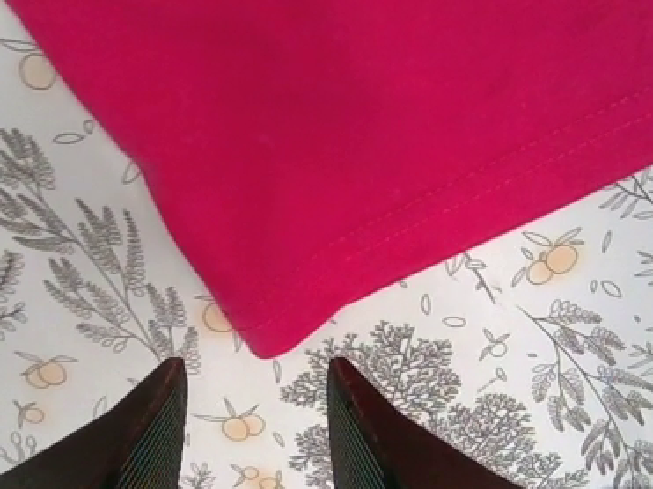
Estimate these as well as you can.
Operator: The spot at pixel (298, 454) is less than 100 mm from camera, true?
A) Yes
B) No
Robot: B
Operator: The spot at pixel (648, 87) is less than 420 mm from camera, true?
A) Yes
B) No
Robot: A
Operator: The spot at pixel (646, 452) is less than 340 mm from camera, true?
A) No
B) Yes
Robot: B
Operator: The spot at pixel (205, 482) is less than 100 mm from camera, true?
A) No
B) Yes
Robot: A
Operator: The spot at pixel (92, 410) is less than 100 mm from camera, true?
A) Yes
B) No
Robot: B
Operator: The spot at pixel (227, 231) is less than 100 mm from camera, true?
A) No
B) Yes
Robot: A
